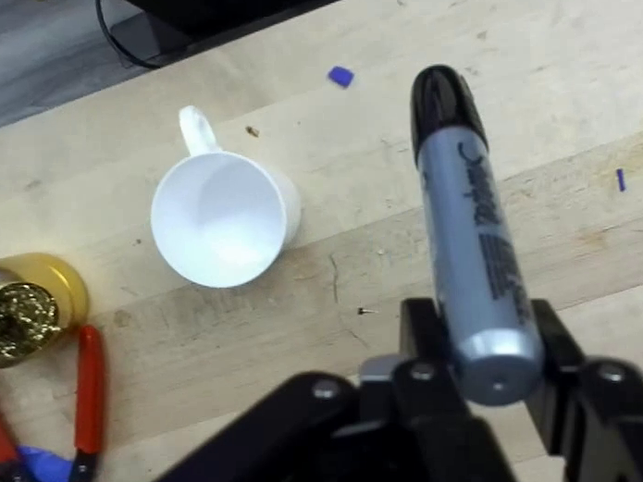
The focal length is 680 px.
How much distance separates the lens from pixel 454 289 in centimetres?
15.5

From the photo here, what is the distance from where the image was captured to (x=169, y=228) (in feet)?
1.24

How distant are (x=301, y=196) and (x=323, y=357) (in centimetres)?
10.8

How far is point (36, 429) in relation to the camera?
47.9 centimetres

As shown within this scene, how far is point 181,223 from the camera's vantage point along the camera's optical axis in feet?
1.27

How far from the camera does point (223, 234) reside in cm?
40.5

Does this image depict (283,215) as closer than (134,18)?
Yes

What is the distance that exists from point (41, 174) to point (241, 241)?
0.499 feet

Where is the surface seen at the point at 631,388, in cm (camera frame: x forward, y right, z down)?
(12.0, 5.7, 2.7)

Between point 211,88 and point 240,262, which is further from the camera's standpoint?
point 211,88

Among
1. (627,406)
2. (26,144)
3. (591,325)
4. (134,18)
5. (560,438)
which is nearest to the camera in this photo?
(627,406)

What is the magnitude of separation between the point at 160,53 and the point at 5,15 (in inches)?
13.64

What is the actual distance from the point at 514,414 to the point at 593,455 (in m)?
0.34

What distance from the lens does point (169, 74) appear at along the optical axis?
443 millimetres

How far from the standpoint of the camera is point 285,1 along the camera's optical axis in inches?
49.86

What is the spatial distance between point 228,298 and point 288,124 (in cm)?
12.1

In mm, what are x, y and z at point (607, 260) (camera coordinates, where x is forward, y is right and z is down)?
(423, 182, 12)

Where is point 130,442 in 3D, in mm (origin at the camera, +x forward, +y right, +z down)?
(473, -132, 141)

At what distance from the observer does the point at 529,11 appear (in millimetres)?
414

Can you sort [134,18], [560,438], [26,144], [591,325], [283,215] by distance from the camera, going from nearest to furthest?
[560,438], [283,215], [591,325], [26,144], [134,18]

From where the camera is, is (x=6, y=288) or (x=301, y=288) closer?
(x=6, y=288)

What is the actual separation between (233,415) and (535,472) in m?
0.21

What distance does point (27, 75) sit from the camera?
140.4 centimetres
